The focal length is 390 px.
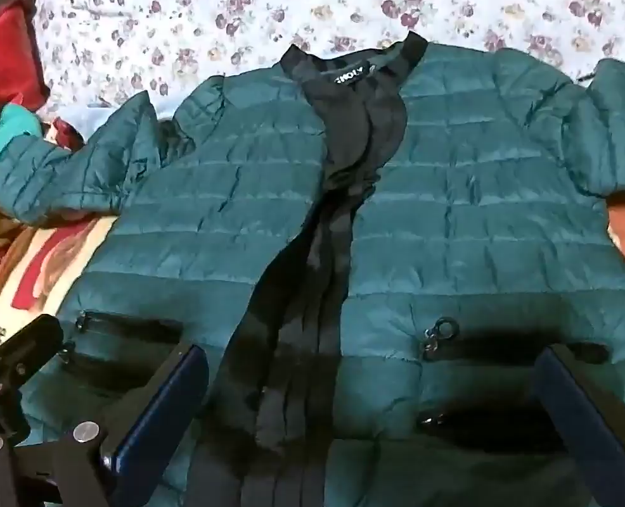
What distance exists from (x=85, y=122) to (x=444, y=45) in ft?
1.855

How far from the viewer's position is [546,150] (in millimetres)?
287

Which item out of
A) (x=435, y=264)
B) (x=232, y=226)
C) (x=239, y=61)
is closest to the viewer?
(x=435, y=264)

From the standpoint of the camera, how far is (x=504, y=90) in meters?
0.344

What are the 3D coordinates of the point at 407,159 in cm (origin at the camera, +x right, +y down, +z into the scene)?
(8.5, -8.5, 33.9)

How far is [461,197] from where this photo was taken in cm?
29.5

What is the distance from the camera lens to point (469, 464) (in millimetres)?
161

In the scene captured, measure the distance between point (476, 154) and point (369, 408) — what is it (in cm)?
24.1

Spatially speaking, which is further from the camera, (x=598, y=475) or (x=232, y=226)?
(x=232, y=226)

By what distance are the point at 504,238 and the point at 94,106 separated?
2.115 ft

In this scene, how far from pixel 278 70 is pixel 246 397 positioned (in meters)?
0.392

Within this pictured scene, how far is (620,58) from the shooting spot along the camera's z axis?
0.349 metres

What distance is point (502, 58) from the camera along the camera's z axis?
0.357m

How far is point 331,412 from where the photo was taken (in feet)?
0.647

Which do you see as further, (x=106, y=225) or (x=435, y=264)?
(x=106, y=225)

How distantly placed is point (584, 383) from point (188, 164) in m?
0.408

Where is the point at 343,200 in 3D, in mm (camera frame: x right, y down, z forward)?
(25, -42, 314)

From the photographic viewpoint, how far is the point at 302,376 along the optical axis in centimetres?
21.8

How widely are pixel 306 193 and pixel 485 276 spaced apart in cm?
17.4

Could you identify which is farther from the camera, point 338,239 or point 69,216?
point 69,216

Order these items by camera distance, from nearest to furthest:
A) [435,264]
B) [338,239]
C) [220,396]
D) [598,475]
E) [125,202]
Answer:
1. [598,475]
2. [220,396]
3. [435,264]
4. [338,239]
5. [125,202]

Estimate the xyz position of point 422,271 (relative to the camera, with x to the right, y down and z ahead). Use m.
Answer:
(0.070, 0.012, 0.244)

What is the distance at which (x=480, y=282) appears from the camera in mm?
227
